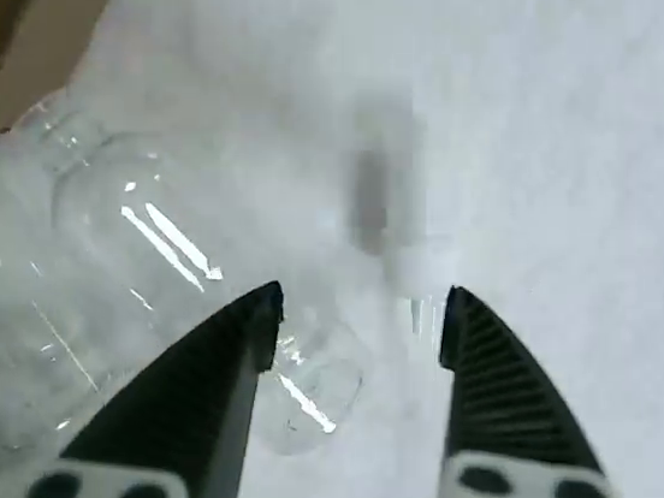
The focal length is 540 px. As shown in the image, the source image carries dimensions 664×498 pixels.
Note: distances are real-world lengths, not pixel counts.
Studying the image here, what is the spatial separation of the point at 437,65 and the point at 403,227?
51mm

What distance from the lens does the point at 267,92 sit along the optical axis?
16.1cm

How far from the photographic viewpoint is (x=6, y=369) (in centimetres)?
18.1

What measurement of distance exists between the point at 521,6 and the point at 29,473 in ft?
0.535

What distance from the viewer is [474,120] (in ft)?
0.547

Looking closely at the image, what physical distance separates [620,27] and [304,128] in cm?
9.8

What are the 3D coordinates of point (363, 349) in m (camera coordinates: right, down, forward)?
(0.011, 0.035, 0.189)

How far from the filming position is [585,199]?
6.92 inches

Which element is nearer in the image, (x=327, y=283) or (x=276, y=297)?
(x=276, y=297)

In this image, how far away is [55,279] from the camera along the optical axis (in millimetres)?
174

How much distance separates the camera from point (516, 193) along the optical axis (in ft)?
0.572

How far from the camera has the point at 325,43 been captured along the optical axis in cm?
15.8

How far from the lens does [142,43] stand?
0.156m

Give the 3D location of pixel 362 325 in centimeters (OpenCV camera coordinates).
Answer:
(1.1, 2.6, 18.6)

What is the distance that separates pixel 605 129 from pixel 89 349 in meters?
0.181

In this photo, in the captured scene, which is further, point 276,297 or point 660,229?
point 660,229

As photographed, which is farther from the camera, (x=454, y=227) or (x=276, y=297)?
(x=454, y=227)

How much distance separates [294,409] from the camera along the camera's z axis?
19.4cm

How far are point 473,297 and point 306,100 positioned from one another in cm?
7.7

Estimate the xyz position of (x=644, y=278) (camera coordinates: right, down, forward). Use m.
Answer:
(0.105, 0.010, 0.185)

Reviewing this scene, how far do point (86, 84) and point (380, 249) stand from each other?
10.2 cm
